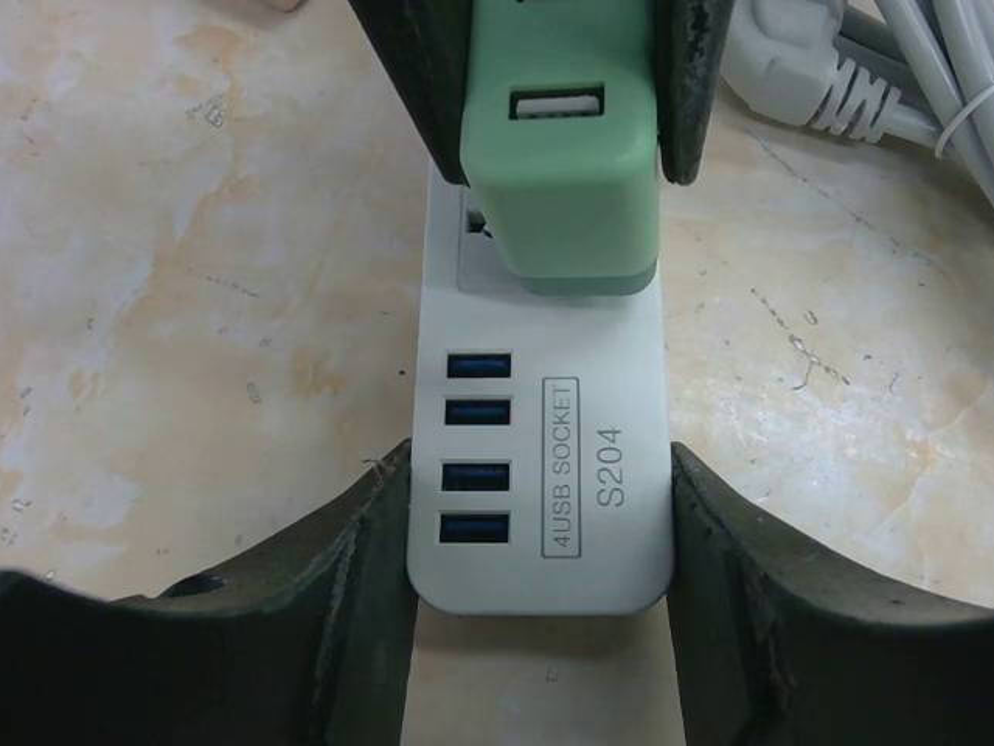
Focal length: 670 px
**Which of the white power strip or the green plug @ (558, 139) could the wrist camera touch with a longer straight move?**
The white power strip.

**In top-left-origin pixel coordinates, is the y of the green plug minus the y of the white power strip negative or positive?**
Negative.

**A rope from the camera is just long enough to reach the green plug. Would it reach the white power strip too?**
No.

